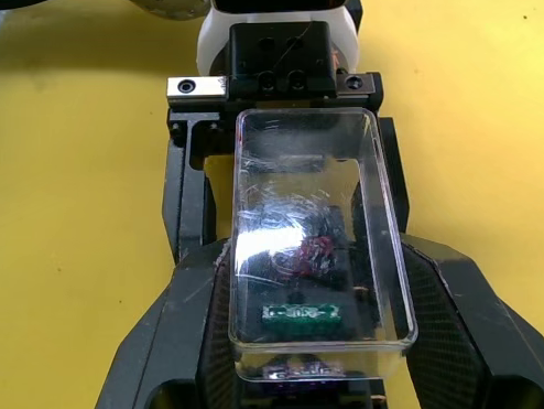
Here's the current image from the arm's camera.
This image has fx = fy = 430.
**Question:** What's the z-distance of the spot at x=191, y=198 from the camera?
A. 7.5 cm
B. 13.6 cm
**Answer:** B

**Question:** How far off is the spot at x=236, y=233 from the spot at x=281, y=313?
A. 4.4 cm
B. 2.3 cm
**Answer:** B

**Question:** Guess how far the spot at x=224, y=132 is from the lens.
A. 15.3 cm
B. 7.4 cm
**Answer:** A

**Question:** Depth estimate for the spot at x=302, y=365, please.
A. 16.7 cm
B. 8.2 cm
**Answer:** B

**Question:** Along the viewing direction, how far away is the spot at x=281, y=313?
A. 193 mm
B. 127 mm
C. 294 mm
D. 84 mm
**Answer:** D

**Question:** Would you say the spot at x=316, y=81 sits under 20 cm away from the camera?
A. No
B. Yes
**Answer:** B

